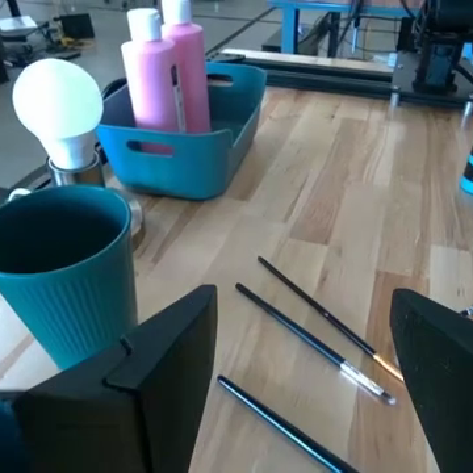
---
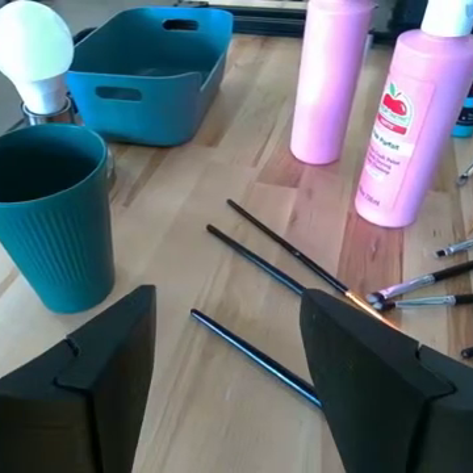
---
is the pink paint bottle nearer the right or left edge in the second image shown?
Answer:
right
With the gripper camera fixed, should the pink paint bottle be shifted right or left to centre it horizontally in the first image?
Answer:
right
